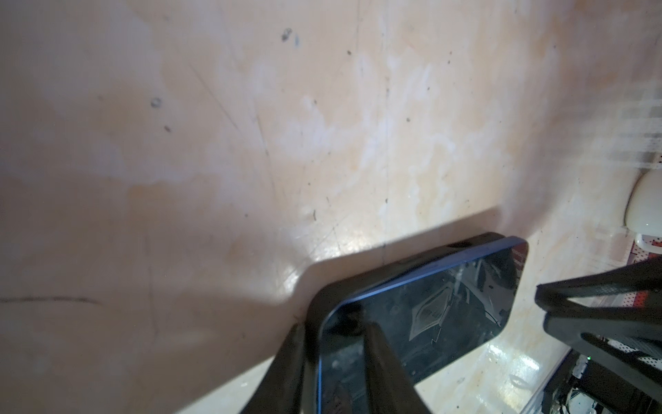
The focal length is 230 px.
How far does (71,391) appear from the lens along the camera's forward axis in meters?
0.064

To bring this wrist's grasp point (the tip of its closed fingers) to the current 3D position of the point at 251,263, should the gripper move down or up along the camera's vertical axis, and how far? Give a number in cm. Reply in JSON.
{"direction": "up", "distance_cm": 3.1}

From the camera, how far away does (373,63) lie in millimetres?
88

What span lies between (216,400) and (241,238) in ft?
0.197

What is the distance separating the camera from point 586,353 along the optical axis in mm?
136

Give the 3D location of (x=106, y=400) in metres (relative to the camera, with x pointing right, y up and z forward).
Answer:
(-0.068, -0.055, 0.069)

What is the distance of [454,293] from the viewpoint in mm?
123

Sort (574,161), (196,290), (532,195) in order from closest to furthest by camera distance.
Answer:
(196,290), (532,195), (574,161)

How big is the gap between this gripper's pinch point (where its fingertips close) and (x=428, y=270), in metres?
0.052

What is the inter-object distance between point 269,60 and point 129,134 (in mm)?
42

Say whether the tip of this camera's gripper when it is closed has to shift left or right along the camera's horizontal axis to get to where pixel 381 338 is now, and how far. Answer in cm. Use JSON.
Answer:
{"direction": "right", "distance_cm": 1.7}

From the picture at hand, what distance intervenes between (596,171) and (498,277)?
0.222 metres

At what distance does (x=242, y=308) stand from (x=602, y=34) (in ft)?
1.012

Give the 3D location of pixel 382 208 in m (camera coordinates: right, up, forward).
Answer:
(0.022, -0.002, 0.106)

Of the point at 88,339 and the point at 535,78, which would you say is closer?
the point at 88,339

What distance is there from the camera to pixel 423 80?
10.1 centimetres

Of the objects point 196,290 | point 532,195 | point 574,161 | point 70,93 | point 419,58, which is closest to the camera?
point 70,93

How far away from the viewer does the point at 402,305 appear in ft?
0.346

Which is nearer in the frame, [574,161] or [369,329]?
[369,329]

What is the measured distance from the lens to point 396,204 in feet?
0.360

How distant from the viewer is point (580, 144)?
8.18 inches

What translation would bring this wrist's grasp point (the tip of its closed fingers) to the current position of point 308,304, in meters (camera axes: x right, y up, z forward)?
(-0.010, 0.011, 0.004)

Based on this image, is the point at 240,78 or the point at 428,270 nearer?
the point at 240,78

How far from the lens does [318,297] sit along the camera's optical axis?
0.097 m

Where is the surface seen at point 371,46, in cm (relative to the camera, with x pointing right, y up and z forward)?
(1.4, 5.4, 8.6)

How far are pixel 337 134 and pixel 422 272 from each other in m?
0.071

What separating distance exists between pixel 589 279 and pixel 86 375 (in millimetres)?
241
